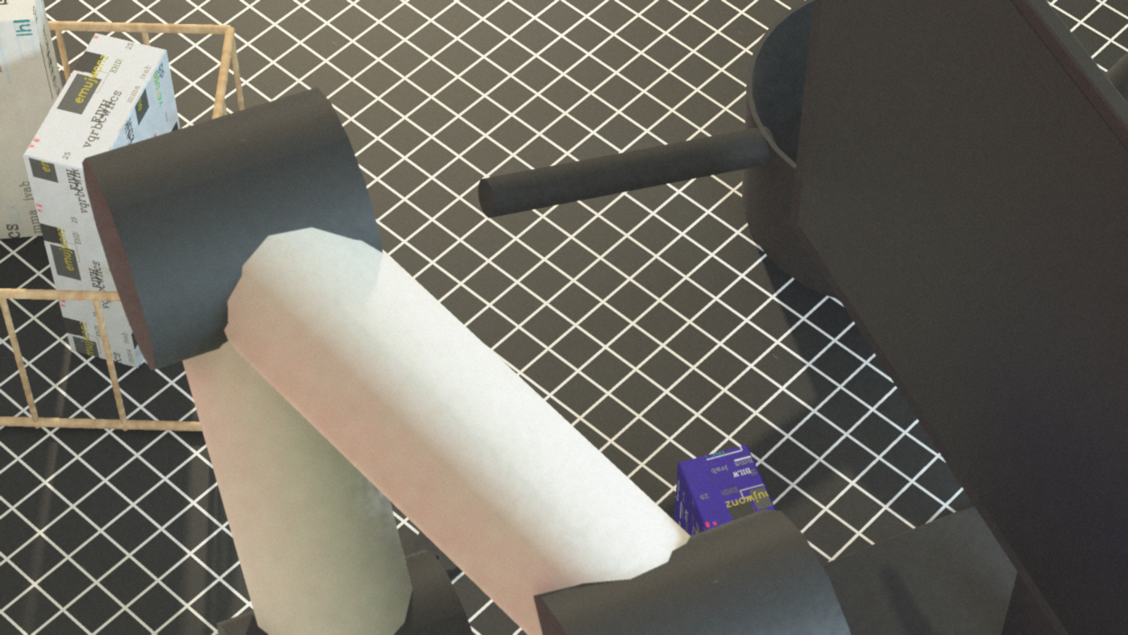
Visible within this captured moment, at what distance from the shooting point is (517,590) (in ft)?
3.29

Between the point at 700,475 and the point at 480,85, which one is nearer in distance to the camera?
the point at 700,475

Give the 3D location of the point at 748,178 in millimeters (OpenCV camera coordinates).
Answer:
(107, -81, 1508)

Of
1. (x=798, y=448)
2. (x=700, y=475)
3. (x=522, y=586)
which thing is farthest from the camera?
(x=798, y=448)

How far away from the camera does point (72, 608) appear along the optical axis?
54.11 inches

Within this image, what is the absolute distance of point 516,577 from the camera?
1.00 meters

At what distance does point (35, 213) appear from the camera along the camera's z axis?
1.51m

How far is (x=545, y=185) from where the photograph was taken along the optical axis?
1399 millimetres

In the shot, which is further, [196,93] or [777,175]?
[196,93]

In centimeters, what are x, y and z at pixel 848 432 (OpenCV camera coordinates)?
(15.8, 6.4, 144.4)

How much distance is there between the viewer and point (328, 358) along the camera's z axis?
1032 mm

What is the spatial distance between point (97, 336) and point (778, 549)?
23.12 inches

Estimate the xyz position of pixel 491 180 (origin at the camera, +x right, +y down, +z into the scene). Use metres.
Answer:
(-0.039, -0.073, 1.391)

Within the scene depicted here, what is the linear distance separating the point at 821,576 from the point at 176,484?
54.0cm

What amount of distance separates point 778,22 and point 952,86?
0.36 meters

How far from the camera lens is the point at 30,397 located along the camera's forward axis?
1.42 m

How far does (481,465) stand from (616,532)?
0.06 m

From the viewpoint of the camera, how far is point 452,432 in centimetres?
101.3

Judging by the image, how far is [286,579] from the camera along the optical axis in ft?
3.68

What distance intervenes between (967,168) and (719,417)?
0.32 m

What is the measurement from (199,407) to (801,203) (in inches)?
15.76

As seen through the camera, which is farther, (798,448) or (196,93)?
(196,93)

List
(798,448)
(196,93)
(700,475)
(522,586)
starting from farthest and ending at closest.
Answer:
(196,93)
(798,448)
(700,475)
(522,586)
